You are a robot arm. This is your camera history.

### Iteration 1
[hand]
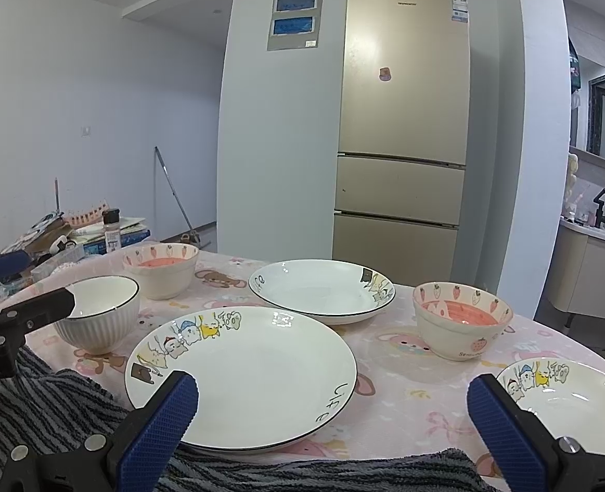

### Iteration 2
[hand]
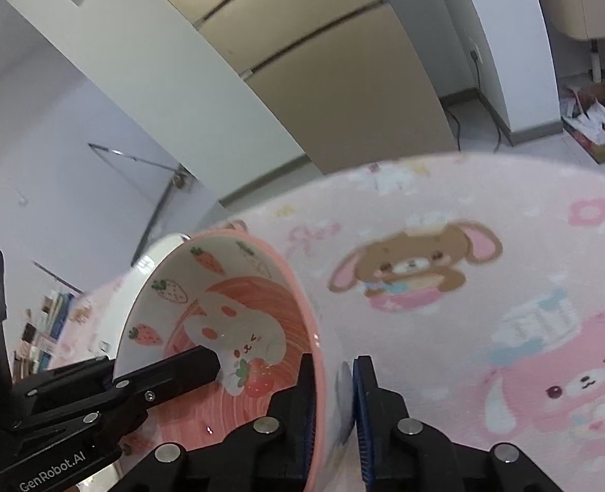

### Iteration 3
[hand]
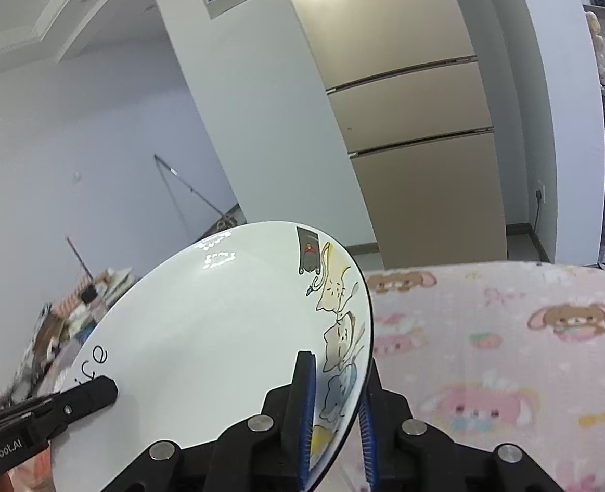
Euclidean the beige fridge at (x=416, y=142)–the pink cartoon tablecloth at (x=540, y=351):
94 cm
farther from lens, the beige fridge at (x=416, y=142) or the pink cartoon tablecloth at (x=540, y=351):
the beige fridge
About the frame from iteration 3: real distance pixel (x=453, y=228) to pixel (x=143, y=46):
355 cm
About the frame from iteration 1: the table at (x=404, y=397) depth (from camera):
26 cm
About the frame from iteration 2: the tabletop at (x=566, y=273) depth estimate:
11 cm
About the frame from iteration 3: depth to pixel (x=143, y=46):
270 cm
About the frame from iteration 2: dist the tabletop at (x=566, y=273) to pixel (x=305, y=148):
112 cm
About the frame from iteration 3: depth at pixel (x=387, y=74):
92 cm
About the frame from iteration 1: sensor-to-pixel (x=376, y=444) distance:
20 cm
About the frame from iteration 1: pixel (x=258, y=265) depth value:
60 cm
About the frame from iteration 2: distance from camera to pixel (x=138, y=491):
5 cm
